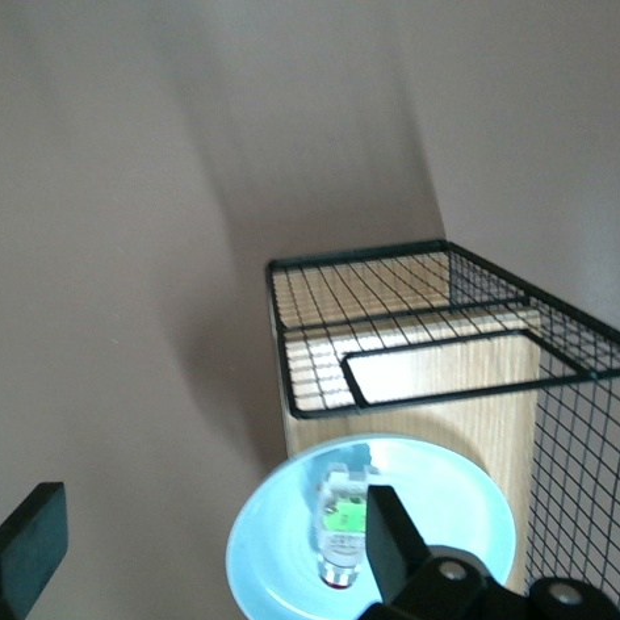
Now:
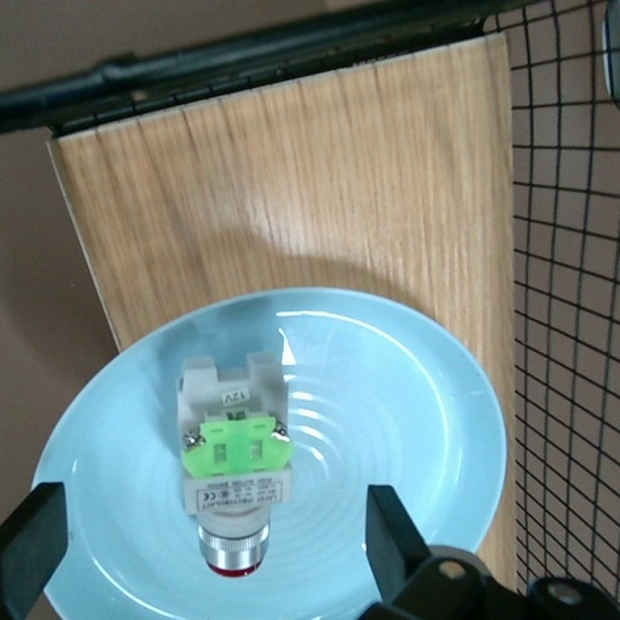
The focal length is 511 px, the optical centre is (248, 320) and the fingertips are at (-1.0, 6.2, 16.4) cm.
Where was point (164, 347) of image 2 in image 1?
[318, 455]
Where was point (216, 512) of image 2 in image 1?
[334, 550]
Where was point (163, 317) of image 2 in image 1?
[320, 440]
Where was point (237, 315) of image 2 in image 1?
[361, 443]
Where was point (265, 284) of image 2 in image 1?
[380, 427]
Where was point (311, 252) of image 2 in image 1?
[409, 411]
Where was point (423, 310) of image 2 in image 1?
[471, 453]
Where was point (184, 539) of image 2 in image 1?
[305, 561]
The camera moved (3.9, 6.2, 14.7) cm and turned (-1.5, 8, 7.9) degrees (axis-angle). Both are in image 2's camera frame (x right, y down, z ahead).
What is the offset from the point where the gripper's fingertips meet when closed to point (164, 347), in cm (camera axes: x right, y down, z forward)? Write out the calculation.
Match in image 1: (318, 455)
Lens distortion: small
Corrected for the turn = (318, 455) rotated by (1.5, -8, -7.9) degrees = (263, 434)
Disparity in x = 263 - 164 = 99 px
Pixels from centre = 263 - 248 = 15 px
Depth = (focal length × move right - pixels from centre × move ahead) / disparity = (511 × 3.9 - 15 × 14.7) / 99 = (1992.9 - 220.5) / 99 = 1772.4 / 99 = 17.9 cm
Right of the camera = (x - centre x) × depth / focal length = (164 - 248) × 17.9 / 511 = -2.9 cm
Down from the camera = (y - centre y) × depth / focal length = (347 - 320) × 17.9 / 511 = 0.9 cm
Offset = (right, down, depth) - fingertips = (-2.9, 0.9, 17.9) - (-1.0, 6.2, 16.4) = (-1.9, -5.3, 1.5) cm
If I closed now, would that point be between the fingertips? no
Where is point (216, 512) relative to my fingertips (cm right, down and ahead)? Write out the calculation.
Match in image 1: (334, 550)
Lens distortion: small
Corrected for the turn = (334, 550) rotated by (1.5, -8, -7.9) degrees = (290, 522)
Disparity in x = 290 - 216 = 74 px
Pixels from centre = 290 - 248 = 42 px
Depth = (focal length × move right - pixels from centre × move ahead) / disparity = (511 × 3.9 - 42 × 14.7) / 74 = (1992.9 - 617.4) / 74 = 1375.5 / 74 = 18.6 cm
Right of the camera = (x - centre x) × depth / focal length = (216 - 248) × 18.6 / 511 = -1.2 cm
Down from the camera = (y - centre y) × depth / focal length = (512 - 320) × 18.6 / 511 = 7.0 cm
Offset = (right, down, depth) - fingertips = (-1.2, 7.0, 18.6) - (-1.0, 6.2, 16.4) = (-0.2, 0.8, 2.2) cm
If I closed now, would that point be between the fingertips? no
